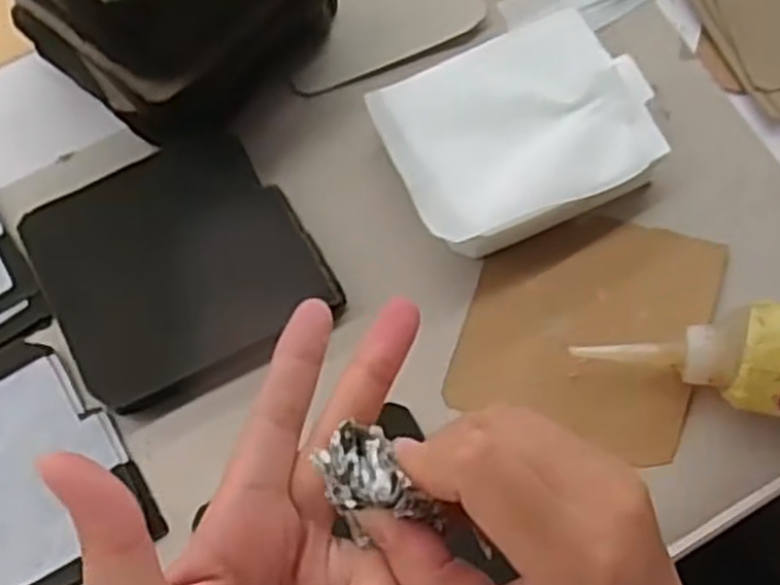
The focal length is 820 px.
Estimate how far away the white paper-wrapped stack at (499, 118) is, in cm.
46.5
